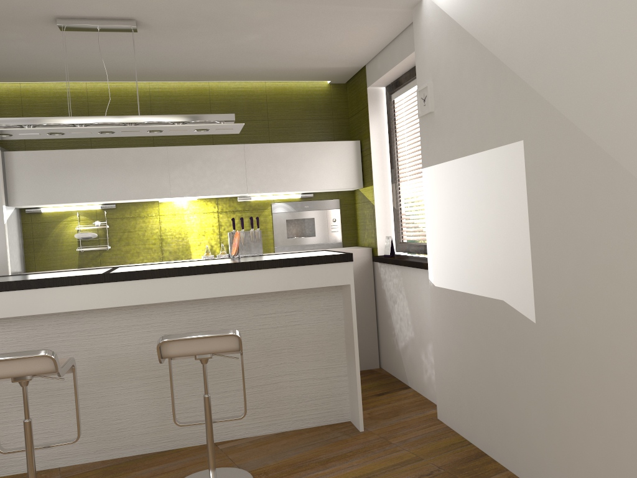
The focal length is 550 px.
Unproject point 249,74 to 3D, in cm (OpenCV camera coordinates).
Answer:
(-60, -143, 479)

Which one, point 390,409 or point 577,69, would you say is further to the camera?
point 390,409

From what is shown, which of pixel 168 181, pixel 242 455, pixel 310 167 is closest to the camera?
pixel 242 455

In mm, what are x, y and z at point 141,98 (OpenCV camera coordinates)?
(-1567, -1242, 4884)

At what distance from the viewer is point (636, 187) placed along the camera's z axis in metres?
1.92

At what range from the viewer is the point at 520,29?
2.48 metres

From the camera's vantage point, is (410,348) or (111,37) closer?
(111,37)

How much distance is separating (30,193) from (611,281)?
13.5 ft

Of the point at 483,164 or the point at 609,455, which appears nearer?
the point at 609,455

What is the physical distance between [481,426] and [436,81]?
2012mm

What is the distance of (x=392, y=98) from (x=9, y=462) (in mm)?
3798

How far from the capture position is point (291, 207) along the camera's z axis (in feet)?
17.1

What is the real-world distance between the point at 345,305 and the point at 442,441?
3.29 ft

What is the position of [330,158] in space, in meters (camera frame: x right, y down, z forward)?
(0.11, -0.72, 4.96)

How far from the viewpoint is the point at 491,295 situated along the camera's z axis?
289cm

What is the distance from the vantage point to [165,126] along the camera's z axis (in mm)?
3357

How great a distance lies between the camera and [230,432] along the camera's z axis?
11.5 feet

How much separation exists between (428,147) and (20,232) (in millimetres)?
3415

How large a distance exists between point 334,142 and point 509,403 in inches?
114

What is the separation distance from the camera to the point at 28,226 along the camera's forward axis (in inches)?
184

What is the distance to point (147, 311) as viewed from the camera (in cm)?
337

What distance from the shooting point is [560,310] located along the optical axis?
93.0 inches

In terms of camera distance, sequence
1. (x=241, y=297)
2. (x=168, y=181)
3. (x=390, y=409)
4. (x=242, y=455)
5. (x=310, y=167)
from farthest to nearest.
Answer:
(x=310, y=167) > (x=168, y=181) > (x=390, y=409) > (x=241, y=297) > (x=242, y=455)
